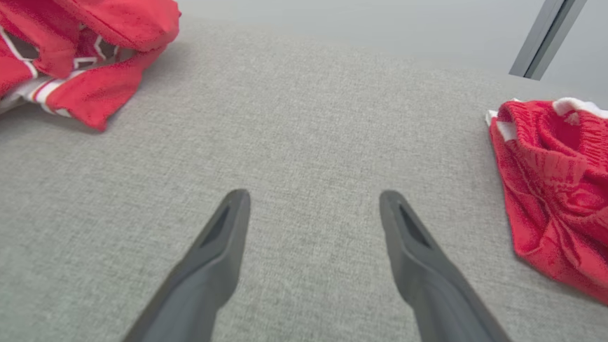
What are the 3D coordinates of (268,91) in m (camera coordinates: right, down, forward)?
(-0.028, -0.064, 0.279)

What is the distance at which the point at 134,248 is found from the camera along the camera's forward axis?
0.17m

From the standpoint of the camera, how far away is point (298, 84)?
0.960 ft

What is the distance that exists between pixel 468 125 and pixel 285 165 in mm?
152

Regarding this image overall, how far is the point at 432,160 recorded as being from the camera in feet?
0.74

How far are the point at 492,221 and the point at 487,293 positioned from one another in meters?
0.05

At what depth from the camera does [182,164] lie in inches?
8.33

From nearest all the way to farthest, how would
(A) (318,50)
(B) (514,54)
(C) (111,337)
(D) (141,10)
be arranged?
(C) (111,337)
(D) (141,10)
(A) (318,50)
(B) (514,54)

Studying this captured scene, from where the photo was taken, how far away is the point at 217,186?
20.0cm

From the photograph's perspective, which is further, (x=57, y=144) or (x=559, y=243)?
(x=57, y=144)

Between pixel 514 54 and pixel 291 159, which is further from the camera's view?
pixel 514 54

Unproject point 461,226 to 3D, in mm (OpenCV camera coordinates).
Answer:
(88, 31, 185)

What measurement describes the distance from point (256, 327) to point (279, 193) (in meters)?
0.07

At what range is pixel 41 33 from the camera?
0.698 feet

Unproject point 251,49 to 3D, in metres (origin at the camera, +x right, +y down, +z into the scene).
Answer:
(-0.051, -0.119, 0.340)

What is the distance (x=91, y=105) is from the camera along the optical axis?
229 millimetres

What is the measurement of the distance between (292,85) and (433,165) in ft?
0.44

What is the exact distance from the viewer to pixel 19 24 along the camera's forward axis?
205 mm

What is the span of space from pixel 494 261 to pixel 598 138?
3.96 inches

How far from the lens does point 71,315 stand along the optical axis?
0.15m

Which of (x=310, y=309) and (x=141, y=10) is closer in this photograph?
(x=310, y=309)

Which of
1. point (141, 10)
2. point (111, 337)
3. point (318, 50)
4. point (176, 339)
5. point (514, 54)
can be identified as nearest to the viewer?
point (176, 339)

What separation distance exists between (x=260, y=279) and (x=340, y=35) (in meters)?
0.63
